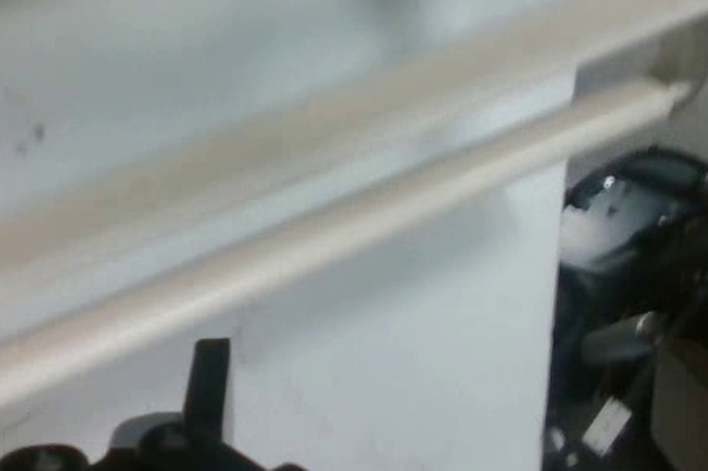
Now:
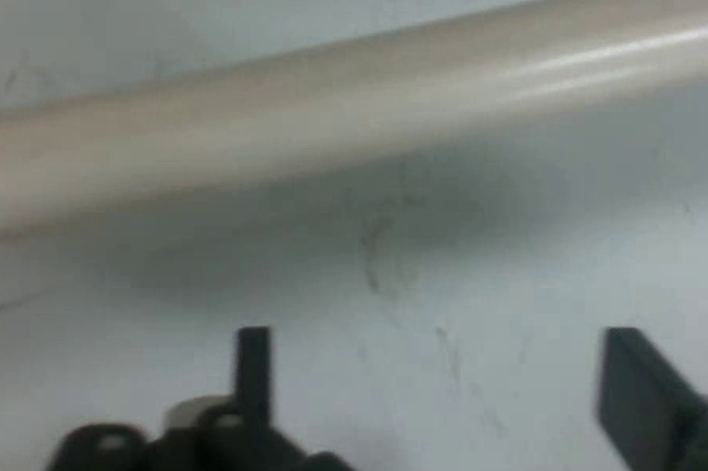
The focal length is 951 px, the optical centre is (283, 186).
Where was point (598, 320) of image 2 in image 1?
[384, 341]
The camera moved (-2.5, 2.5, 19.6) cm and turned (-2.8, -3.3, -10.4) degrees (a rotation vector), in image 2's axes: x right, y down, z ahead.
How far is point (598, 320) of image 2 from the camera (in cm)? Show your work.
In image 1: (384, 341)
Lens distortion: small
Without the rotation = (384, 341) rotated by (2.8, 3.3, 10.4) degrees = (413, 315)
Disparity in x = 413 − 598 = -185 px
Pixels from centre = 413 − 283 = 130 px
Depth = (focal length × move right − pixels from centre × move ahead) / disparity = (951 × (-2.5) − 130 × 19.6) / (-185) = (-2377.5 − 2548) / (-185) = -4925.5 / (-185) = 26.6 cm
